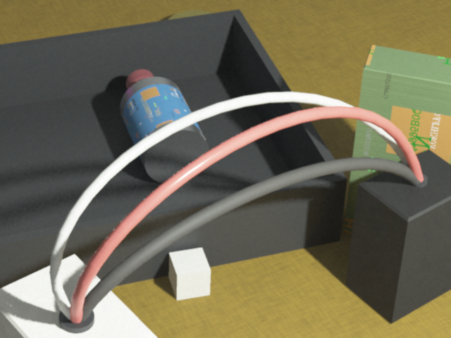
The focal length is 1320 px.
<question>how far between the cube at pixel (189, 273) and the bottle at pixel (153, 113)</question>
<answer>approx. 0.195 meters</answer>
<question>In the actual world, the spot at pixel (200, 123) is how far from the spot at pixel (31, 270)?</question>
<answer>approx. 0.304 meters</answer>
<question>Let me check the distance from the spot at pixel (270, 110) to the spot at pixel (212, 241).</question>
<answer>approx. 0.207 meters</answer>
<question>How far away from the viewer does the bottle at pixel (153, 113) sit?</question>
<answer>approx. 1.272 meters</answer>
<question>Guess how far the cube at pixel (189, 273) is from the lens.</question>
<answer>approx. 1.148 meters</answer>
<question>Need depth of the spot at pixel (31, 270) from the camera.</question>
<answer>approx. 1.132 meters</answer>
